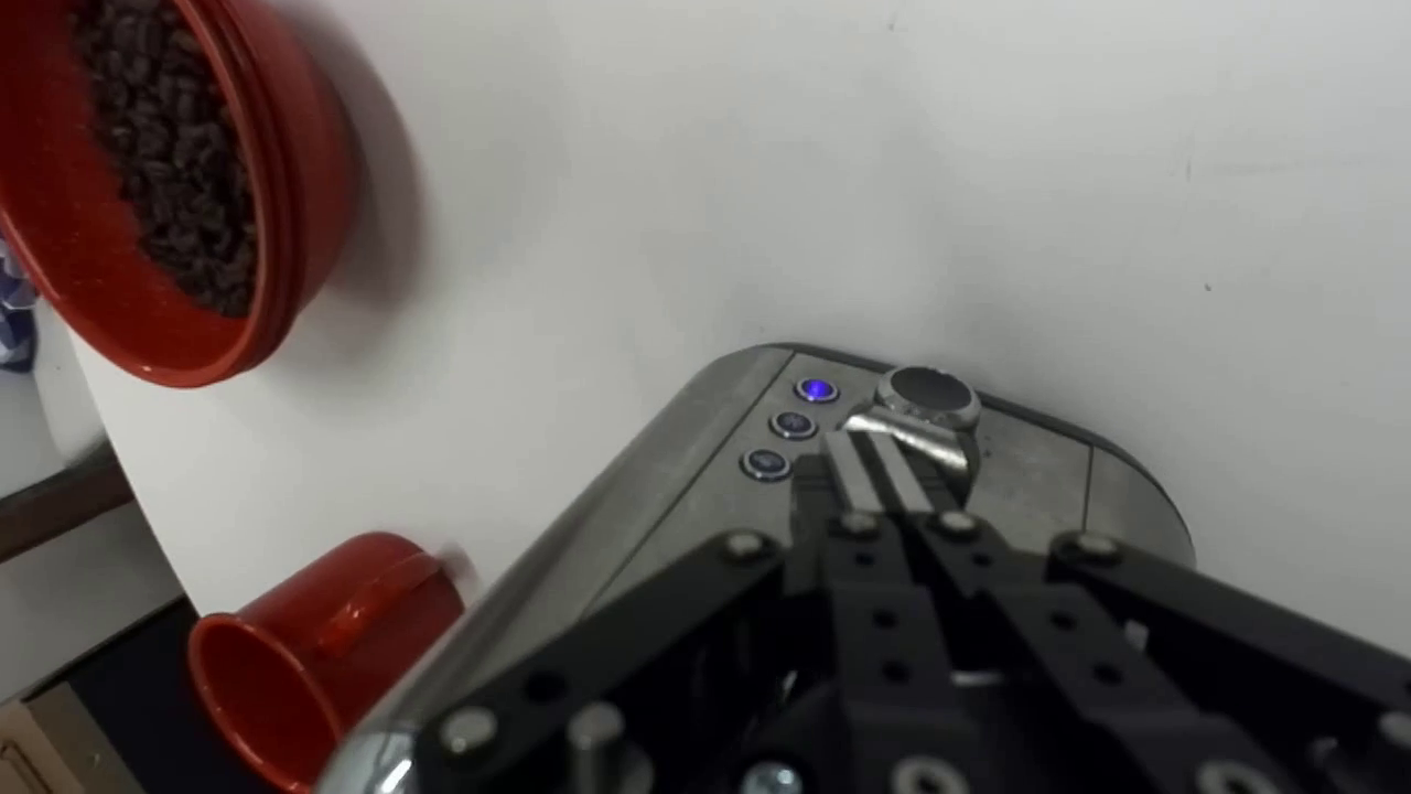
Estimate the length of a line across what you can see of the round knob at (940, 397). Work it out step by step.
Real span ≈ 2.5 cm
Opposite edges: (881, 379), (979, 410)
Span in the image = sqrt((979 - 881)^2 + (410 - 379)^2) = 103 px
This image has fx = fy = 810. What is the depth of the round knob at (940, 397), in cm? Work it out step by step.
Depth = focal length * real span / span in the image = 810 * 2.5 / 103 = 19.7 cm
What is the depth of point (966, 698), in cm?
9.3
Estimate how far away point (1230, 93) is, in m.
0.20
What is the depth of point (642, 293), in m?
0.29
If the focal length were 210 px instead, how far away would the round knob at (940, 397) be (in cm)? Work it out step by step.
Depth = focal length * real span / span in the image = 210 * 2.5 / 103 = 5.1 cm
